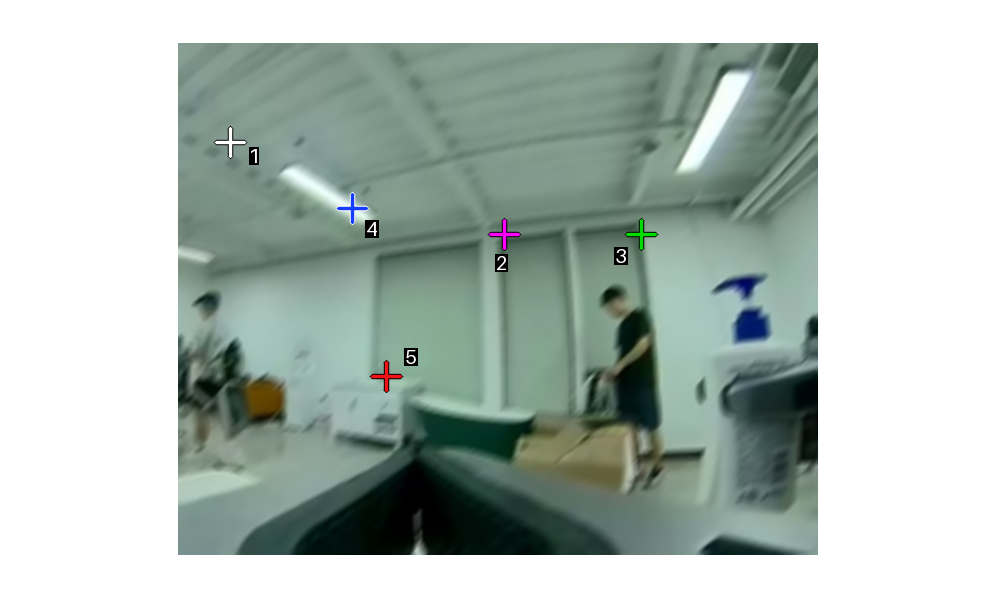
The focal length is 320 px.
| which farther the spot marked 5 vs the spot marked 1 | the spot marked 5 |
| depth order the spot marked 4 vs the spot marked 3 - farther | the spot marked 3 |
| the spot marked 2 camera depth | 3.99 m |
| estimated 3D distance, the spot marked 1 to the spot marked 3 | 4.26 m |
